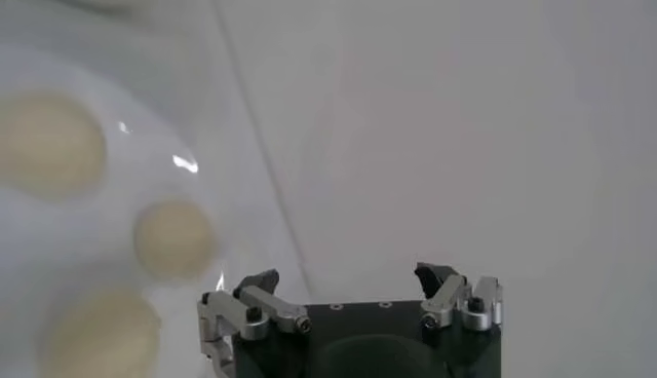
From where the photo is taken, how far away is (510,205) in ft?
1.584

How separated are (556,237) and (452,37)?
31.3 cm

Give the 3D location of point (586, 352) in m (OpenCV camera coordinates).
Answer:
(0.371, 0.233, 0.492)

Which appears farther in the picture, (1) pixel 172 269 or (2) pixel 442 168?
(2) pixel 442 168

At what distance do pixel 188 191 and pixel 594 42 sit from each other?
52.9cm

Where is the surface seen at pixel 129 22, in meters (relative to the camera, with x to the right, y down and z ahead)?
(-0.256, -0.216, 0.427)

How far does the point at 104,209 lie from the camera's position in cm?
31.4

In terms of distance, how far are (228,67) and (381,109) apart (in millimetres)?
279

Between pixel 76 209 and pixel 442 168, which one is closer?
pixel 76 209

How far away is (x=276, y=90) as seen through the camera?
565mm

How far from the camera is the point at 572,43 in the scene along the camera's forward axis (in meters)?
0.421

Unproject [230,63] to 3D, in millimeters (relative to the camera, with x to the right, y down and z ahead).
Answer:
(-175, -223, 583)

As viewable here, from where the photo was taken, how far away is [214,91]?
0.536 m

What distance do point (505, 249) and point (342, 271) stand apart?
0.262 metres

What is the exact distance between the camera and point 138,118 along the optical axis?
0.387 meters

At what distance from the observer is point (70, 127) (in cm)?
30.5

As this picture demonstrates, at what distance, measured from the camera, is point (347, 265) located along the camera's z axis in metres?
0.589

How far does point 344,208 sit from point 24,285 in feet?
1.334

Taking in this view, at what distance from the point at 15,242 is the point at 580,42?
60.8 centimetres

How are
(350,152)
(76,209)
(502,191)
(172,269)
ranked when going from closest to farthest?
(76,209) → (172,269) → (502,191) → (350,152)

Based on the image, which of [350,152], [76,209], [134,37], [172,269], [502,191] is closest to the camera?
[76,209]

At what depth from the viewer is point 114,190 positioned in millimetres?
327

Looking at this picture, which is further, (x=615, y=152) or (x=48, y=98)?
(x=615, y=152)
